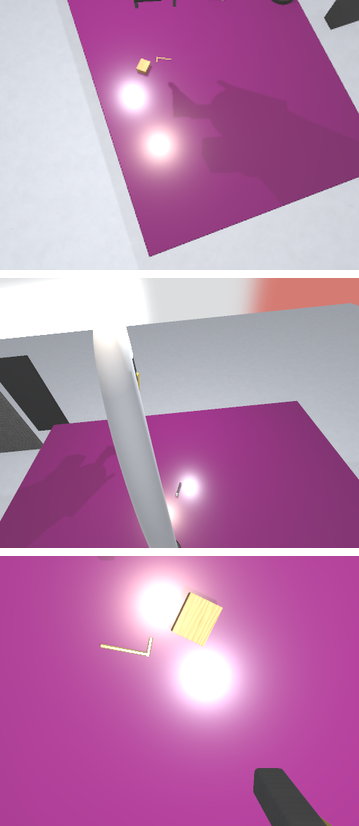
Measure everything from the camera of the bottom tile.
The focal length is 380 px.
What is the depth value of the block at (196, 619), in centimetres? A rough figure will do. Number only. 31
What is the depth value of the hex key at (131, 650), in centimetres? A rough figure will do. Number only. 33
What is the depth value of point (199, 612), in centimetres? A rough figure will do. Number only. 31
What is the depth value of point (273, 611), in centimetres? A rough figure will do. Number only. 34
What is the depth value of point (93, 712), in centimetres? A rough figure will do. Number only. 34
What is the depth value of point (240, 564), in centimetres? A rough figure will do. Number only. 32
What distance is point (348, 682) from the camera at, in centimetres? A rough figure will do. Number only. 36
